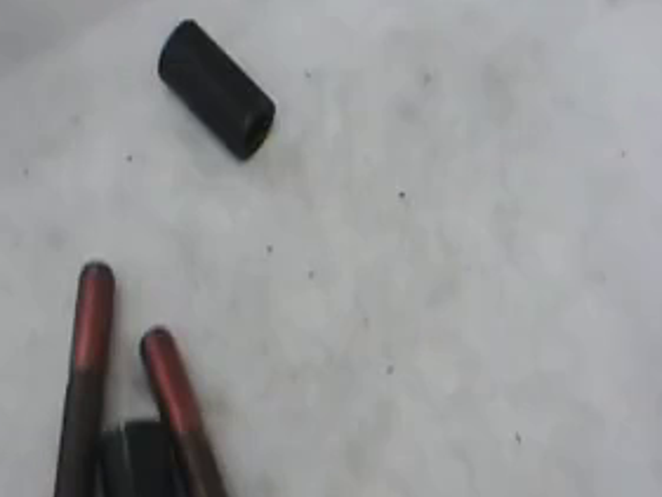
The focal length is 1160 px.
If I'm looking through this camera, how far away is the spot at (460, 368)? In inches, please.
roughly 12.9 inches
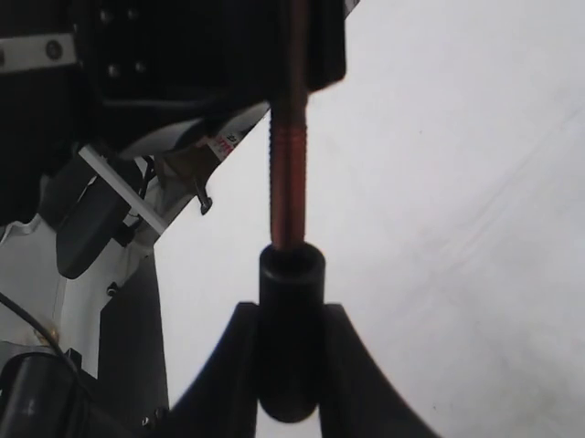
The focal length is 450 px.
If I'm looking through this camera, how far away is the spot at (406, 55)? In inches, please.
roughly 21.2 inches
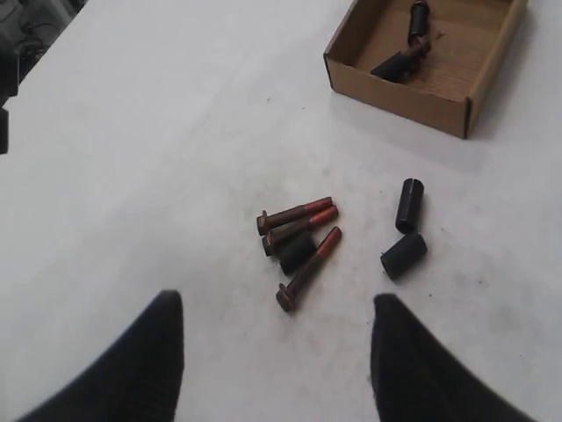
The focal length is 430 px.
If I'm looking through this camera, how far away is the spot at (443, 22)? In inches, please.
roughly 17.0 inches
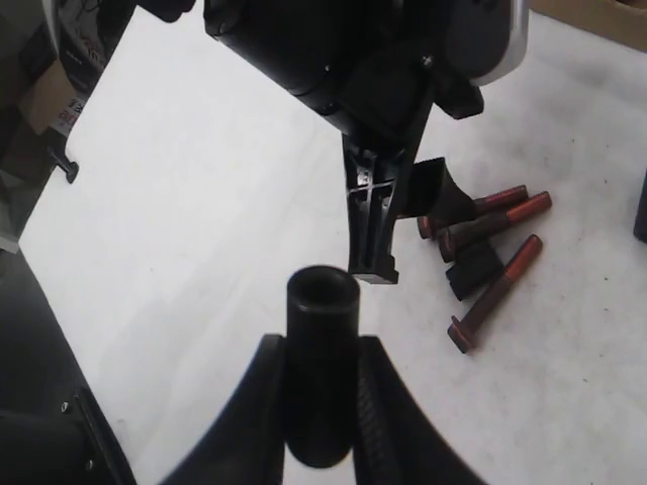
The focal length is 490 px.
If I'm looking through this camera, how far away is the spot at (596, 38)? In inches, please.
roughly 12.4 inches
